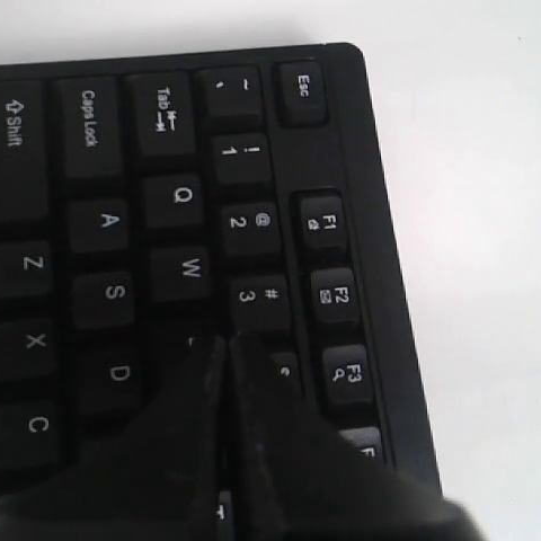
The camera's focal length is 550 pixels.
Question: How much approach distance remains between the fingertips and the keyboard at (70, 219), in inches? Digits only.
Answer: 1.2

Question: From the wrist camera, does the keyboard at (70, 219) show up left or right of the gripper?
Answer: left

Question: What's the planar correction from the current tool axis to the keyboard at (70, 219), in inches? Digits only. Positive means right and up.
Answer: [-1.5, 1.3]

